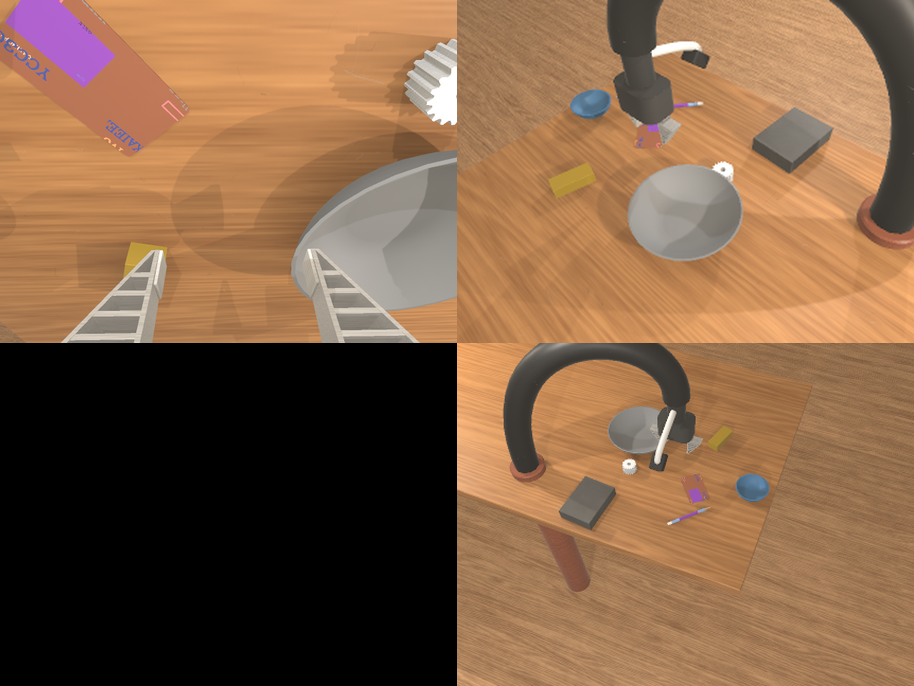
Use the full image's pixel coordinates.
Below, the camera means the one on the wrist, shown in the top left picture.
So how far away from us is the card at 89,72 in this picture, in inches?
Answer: 5.7 inches or so.
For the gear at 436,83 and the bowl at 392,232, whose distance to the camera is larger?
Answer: It would be the bowl.
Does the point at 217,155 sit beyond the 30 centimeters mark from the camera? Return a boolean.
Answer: false
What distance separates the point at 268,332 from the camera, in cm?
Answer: About 38.2 centimeters.
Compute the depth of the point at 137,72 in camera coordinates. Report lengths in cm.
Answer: Somewhere near 14.7 centimeters.
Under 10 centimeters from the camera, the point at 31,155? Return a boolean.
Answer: false
